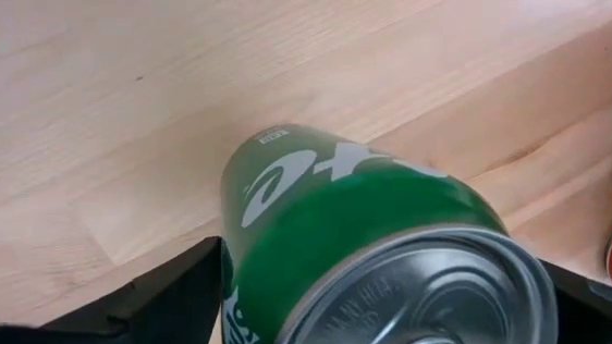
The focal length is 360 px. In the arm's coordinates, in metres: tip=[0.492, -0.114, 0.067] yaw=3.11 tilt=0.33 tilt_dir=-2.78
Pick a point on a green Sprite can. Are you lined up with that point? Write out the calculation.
Green Sprite can: pixel (363, 261)
Going straight down, the gripper lands at: (337, 256)
Gap right in the picture ≈ -0.013 m, after correcting for the viewing angle (in raw pixels, the point is right of the landing spot)
Gap up in the picture ≈ 0.018 m
Picture right, in the arm's axes = (cos(yaw), sin(yaw)) = (cos(3.11), sin(3.11)) = (-1.000, 0.032)
Picture up, in the arm's axes = (-sin(yaw), cos(yaw)) = (-0.032, -1.000)
Move = gap right × picture right + gap up × picture up = -0.013 × (-1.000, 0.032) + 0.018 × (-0.032, -1.000) = (0.012, -0.018) m
Goal = tip + move = (0.492, -0.114) + (0.012, -0.018) = (0.504, -0.132) m
Distance to move = √(0.012² + (-0.018)²) = 0.022 m
Lined up (within 0.02 m)? 0.022 ≥ 0.02, so no
